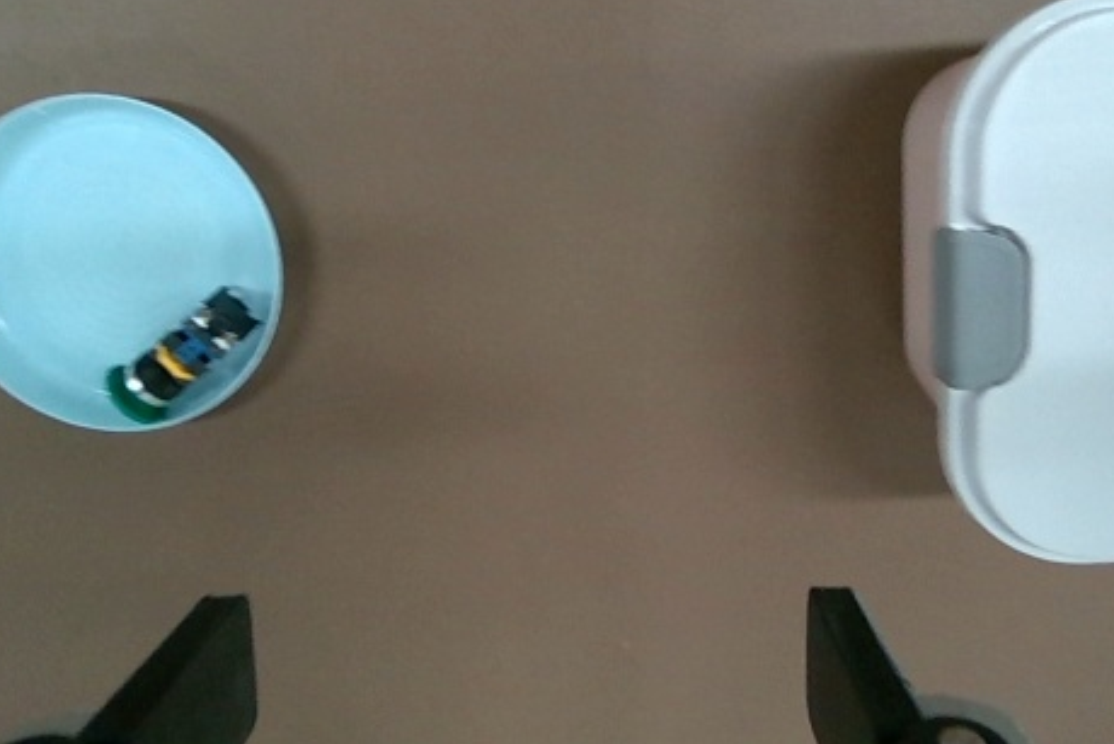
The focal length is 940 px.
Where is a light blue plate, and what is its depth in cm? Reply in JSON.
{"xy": [90, 216], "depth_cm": 51.7}
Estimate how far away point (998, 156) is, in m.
0.354
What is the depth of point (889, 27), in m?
0.496
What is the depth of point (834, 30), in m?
0.497
